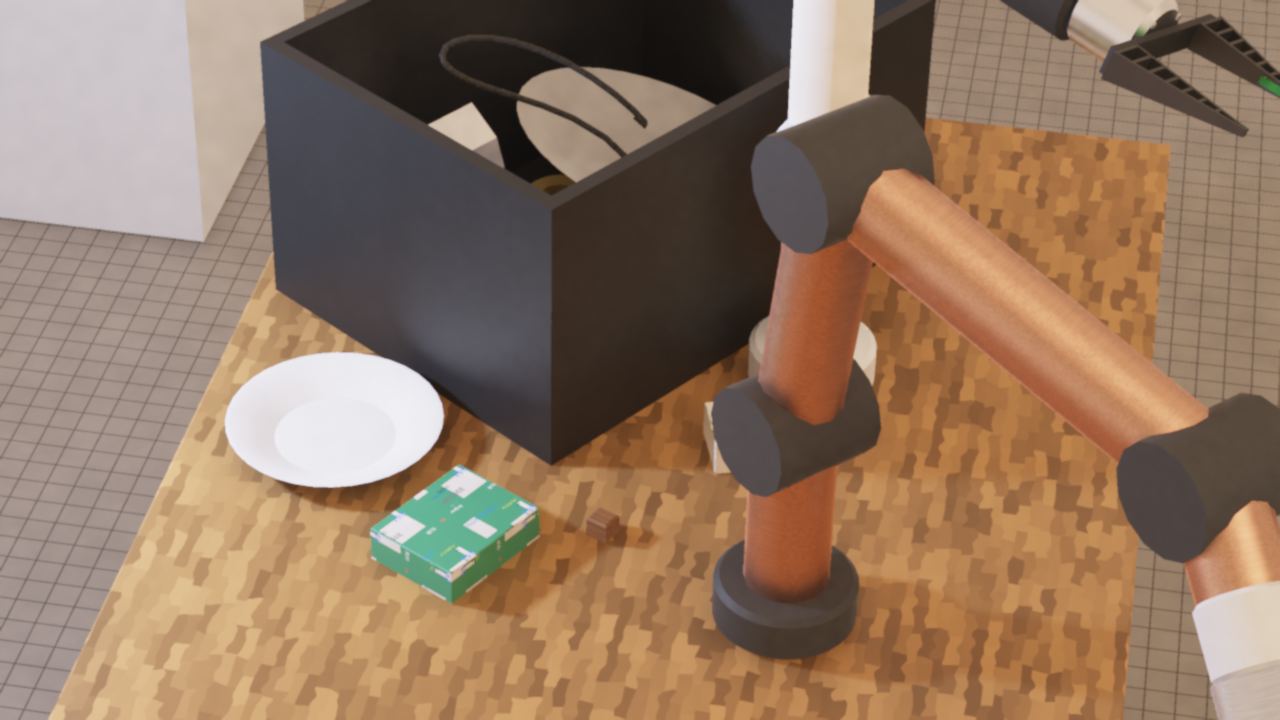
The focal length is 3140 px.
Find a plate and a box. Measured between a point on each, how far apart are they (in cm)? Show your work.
Plate: pixel (334, 419), depth ≈ 226.0 cm
Box: pixel (455, 533), depth ≈ 212.4 cm
Gap in the image plane ≈ 12.1 cm
Depth gap = 226.0 - 212.4 = 13.6 cm
Distance = √(gap in the image plane² + depth gap²) = √(12.1² + 13.6²) = 18.2 cm
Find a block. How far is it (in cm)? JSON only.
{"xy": [602, 525], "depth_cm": 215.3}
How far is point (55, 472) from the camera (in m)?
3.326
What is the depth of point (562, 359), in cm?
218.1
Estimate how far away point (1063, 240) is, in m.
2.464
